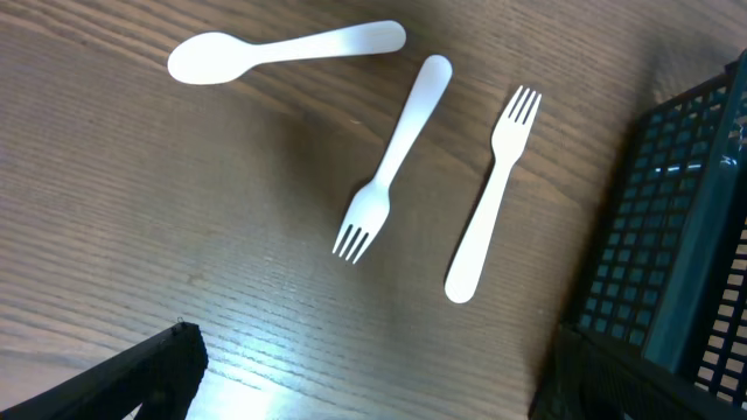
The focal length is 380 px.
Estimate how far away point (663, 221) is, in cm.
23.2
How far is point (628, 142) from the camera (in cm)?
30.2
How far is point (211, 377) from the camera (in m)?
0.242
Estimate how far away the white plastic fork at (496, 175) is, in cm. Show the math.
True span ≈ 16.8 cm
Edges: (455, 301), (526, 88)
Span in the image = √((526 − 455)² + (301 − 88)²) = 225 px
Depth = focal length × true span / span in the image = 380 × 16.8 / 225 = 28.4 cm
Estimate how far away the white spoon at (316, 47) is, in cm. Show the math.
True span ≈ 16.0 cm
Edges: (169, 62), (405, 38)
Span in the image = √((405 − 169)² + (62 − 38)²) = 237 px
Depth = focal length × true span / span in the image = 380 × 16.0 / 237 = 25.7 cm
